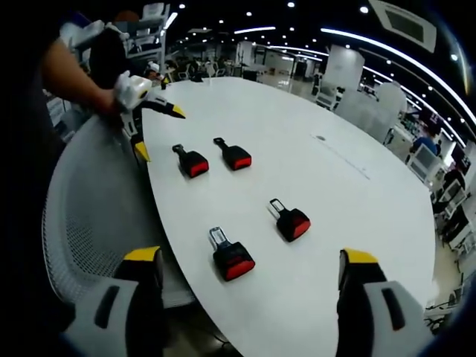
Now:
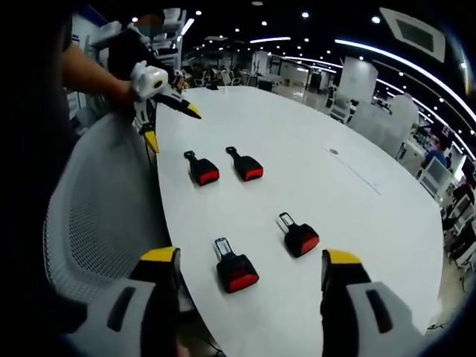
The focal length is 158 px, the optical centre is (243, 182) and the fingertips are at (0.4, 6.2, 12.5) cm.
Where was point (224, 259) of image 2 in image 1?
[220, 248]
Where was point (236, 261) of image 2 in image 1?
[232, 249]
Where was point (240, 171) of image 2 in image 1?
[229, 161]
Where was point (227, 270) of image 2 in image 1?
[223, 258]
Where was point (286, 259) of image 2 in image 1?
[280, 244]
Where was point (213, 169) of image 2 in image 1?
[202, 161]
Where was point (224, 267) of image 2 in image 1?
[220, 256]
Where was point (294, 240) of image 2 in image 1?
[286, 225]
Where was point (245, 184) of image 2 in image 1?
[235, 174]
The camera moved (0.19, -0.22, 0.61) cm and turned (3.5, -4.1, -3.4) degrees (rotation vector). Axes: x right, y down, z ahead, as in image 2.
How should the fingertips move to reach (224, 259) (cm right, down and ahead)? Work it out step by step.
In image 1: (220, 248)
Lens distortion: small
Without the rotation = (220, 248) rotated by (-3.5, 4.1, 3.4) degrees = (227, 258)
Shift in x = 227 - 224 = 3 px, too small to triangulate
Estimated depth ≈ 20.7 cm
Right of the camera ≈ -2.6 cm
Down from the camera ≈ 11.2 cm
From the fingertips = (right, down, depth) - fingertips = (-2.6, 11.2, 20.7) - (0.4, 6.2, 12.5) = (-3.0, 5.0, 8.2) cm
Between the fingers? no
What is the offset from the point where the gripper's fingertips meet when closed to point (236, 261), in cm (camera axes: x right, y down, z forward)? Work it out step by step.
In image 1: (232, 249)
Lens distortion: small
Without the rotation = (232, 249) rotated by (-3.5, 4.1, 3.4) degrees = (239, 260)
Shift in x = 239 - 236 = 3 px, too small to triangulate
Estimated depth ≈ 20.1 cm
Right of the camera ≈ -0.9 cm
Down from the camera ≈ 11.1 cm
From the fingertips = (right, down, depth) - fingertips = (-0.9, 11.1, 20.1) - (0.4, 6.2, 12.5) = (-1.3, 4.9, 7.6) cm
Between the fingers? no
